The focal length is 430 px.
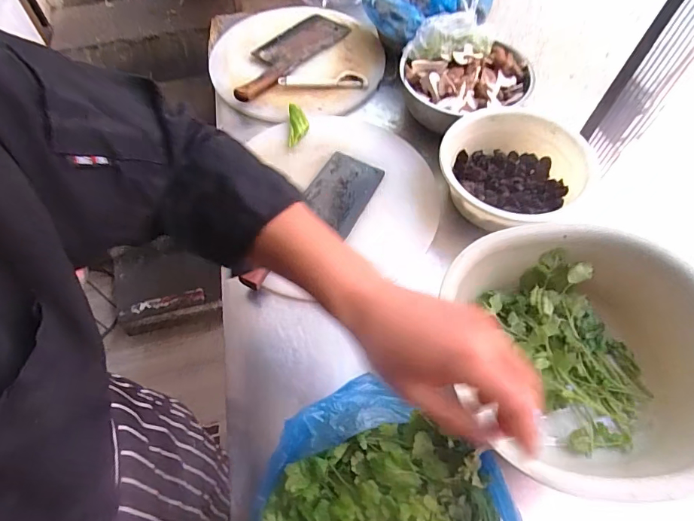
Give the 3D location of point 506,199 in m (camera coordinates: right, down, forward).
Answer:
(0.246, -0.095, 0.680)

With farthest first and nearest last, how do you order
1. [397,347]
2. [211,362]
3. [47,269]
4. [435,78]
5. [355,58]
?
1. [211,362]
2. [355,58]
3. [435,78]
4. [397,347]
5. [47,269]

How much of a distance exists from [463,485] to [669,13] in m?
0.766

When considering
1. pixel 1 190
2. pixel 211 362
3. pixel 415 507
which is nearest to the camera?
pixel 1 190

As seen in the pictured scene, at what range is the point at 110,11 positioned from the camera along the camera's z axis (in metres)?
1.456

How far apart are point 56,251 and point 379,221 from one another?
505 mm

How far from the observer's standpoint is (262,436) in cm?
53.0

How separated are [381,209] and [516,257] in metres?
0.249

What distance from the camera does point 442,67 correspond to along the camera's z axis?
0.774 meters

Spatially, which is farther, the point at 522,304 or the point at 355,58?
the point at 355,58

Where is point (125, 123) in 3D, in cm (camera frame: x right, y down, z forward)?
(-15.9, -9.8, 29.8)

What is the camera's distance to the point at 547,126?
2.346ft

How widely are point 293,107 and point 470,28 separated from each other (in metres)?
0.356

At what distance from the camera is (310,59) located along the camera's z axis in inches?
35.04

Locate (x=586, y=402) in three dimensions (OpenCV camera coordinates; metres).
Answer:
(0.255, 0.152, 0.473)

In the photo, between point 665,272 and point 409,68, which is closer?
point 665,272

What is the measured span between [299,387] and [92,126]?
392mm

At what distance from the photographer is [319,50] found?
0.908 metres

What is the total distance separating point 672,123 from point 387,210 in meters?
0.553

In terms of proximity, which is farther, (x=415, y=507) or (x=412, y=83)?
(x=412, y=83)

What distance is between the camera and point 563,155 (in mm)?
719

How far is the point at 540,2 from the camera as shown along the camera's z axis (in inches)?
43.43

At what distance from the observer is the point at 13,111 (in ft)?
0.711
